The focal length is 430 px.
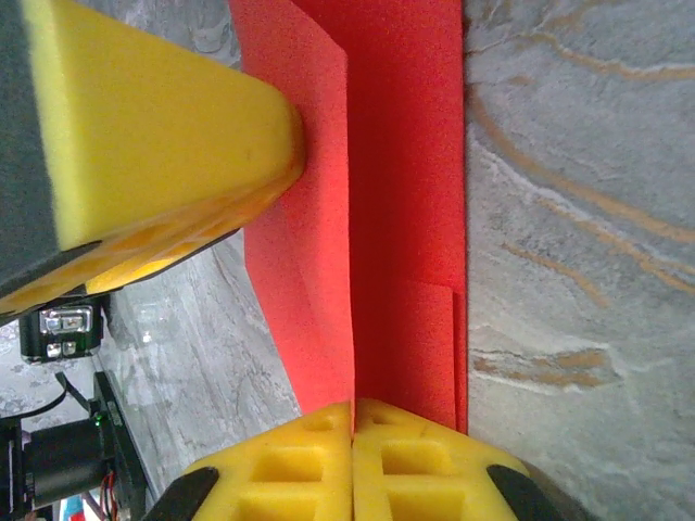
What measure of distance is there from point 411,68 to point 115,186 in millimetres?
56

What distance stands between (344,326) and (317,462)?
1.03 inches

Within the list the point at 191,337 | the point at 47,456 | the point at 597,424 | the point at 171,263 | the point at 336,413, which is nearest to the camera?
the point at 597,424

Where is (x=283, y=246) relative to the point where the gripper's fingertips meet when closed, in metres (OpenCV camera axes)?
(-0.020, -0.040, 0.031)

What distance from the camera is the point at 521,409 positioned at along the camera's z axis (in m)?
0.071

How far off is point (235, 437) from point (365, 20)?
158 mm

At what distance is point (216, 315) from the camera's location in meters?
0.182

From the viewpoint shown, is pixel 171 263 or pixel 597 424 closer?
pixel 597 424

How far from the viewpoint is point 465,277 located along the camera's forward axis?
3.10 inches

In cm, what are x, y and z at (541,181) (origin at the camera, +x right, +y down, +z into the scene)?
(3.0, -1.2, 6.7)

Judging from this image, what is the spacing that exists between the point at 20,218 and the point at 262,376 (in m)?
0.103

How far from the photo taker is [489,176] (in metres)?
0.074

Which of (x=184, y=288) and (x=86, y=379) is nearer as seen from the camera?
(x=184, y=288)

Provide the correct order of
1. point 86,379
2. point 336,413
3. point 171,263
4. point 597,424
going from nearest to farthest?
point 597,424
point 336,413
point 171,263
point 86,379

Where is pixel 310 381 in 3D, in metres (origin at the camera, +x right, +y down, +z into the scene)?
(-0.011, 0.034, 0.118)

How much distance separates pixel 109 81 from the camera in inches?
2.36

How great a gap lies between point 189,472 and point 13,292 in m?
0.039

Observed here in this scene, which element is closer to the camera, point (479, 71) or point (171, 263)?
point (479, 71)

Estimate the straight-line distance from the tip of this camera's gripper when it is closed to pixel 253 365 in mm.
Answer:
71

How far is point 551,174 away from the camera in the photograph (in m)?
0.065

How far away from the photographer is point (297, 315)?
12.2 centimetres

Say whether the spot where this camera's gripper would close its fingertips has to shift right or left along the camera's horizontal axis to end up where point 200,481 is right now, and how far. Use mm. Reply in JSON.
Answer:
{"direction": "left", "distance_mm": 23}

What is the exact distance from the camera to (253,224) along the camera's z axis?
0.456 feet

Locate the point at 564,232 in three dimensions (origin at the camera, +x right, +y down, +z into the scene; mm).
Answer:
(33, -4, 64)

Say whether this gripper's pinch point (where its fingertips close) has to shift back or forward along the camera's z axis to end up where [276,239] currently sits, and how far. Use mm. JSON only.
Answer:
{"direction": "forward", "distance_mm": 34}

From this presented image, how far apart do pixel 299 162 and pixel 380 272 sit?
1.09 inches

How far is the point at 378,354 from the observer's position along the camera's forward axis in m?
0.090
